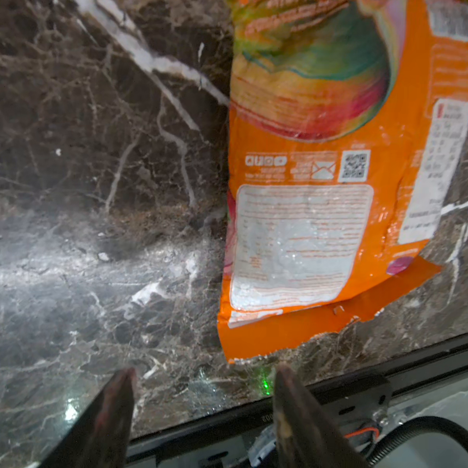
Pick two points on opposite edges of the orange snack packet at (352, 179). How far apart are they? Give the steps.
Physical size ≈ 10.3 cm
Edge pixels: (230, 176), (449, 183)
Size in the image = √((449 - 230)² + (183 - 176)²) = 219 px
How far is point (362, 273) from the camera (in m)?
0.129
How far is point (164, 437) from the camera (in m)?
0.187
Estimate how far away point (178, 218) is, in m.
0.134
